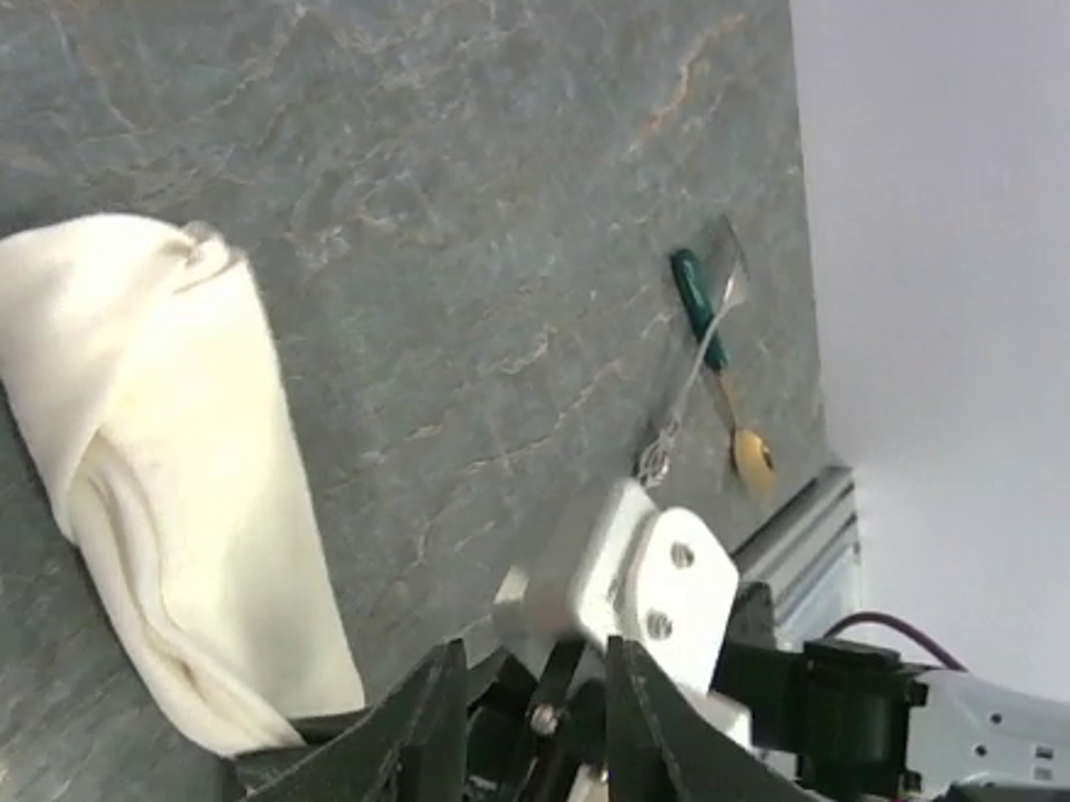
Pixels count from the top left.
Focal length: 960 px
Judging by the image, how wide do you think the cloth is? -> I'd estimate 7.8 cm.
Depth to the cloth, please. -> I'd say 26.0 cm.
